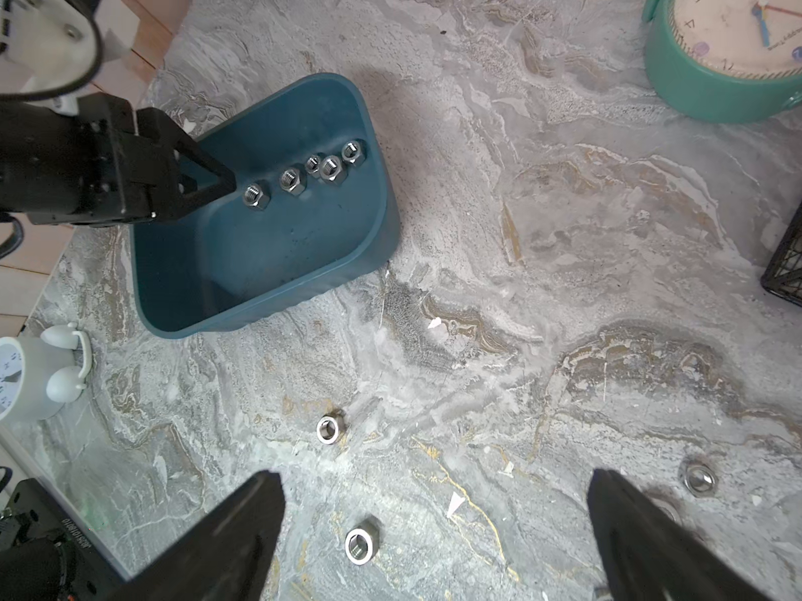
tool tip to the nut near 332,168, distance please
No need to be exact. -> 315 millimetres
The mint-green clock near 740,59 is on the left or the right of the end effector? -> right
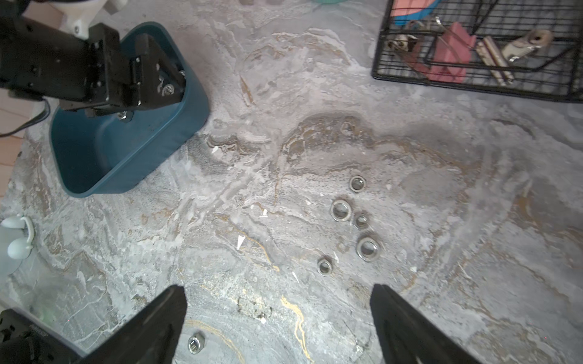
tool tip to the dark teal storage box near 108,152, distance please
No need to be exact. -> 420 millimetres
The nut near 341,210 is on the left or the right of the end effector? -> right
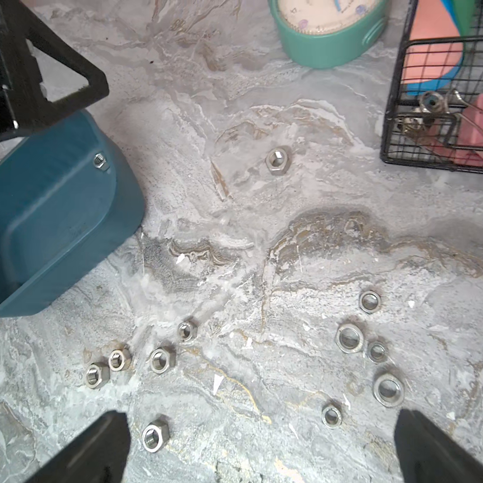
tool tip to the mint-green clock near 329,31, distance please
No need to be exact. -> 339 millimetres
